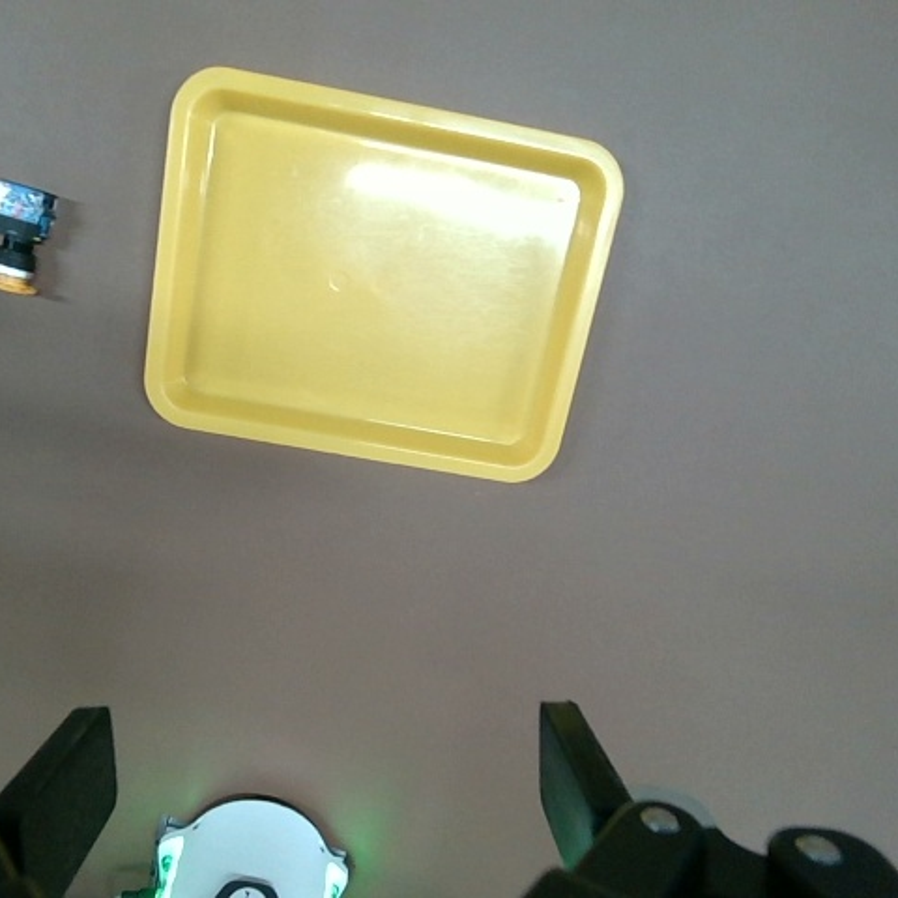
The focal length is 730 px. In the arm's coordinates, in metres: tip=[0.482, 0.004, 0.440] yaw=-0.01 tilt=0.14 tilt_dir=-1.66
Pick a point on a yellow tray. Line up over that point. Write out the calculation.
Yellow tray: pixel (380, 266)
Where the gripper would land: (362, 385)
Error right in the picture ~ 0.015 m
Error up in the picture ~ 0.094 m
Picture right, in the arm's axes = (cos(yaw), sin(yaw)) = (cos(-0.01), sin(-0.01)) = (1.000, -0.010)
Picture up, in the arm's axes = (-sin(yaw), cos(yaw)) = (0.010, 1.000)
Move = error right * picture right + error up * picture up = 0.015 * (1.000, -0.010) + 0.094 * (0.010, 1.000) = (0.016, 0.094) m
Target = tip + move = (0.482, 0.004) + (0.016, 0.094) = (0.498, 0.098) m
Length of the move = sqrt(0.016**2 + 0.094**2) = 0.095 m
Lined up before the move (within 0.02 m)? 0.095 >= 0.02, so no
